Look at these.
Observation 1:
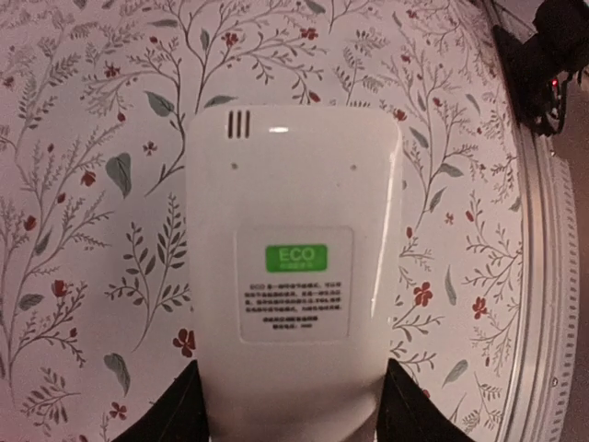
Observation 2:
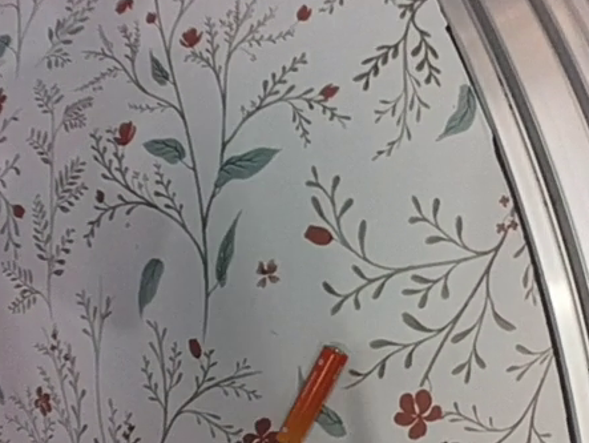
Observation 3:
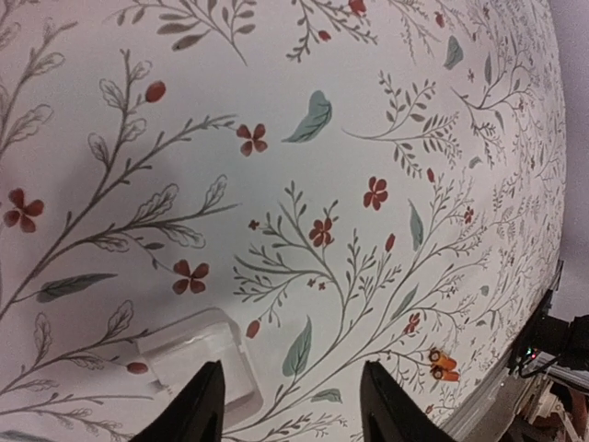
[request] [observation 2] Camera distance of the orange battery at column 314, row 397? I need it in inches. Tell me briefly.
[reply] It's about 6.4 inches away.
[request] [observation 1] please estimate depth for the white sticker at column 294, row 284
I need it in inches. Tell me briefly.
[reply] It's about 3.0 inches away.
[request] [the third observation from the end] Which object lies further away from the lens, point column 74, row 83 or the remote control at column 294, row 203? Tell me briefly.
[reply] Point column 74, row 83 is more distant.
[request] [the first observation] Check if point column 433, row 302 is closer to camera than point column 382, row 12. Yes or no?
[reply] Yes
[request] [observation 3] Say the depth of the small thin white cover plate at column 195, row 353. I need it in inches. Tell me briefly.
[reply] 4.4 inches or so.
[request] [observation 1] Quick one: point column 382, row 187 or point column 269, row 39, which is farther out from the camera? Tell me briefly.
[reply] Looks like point column 269, row 39.
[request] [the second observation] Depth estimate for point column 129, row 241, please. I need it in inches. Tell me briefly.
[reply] About 7.8 inches from the camera.
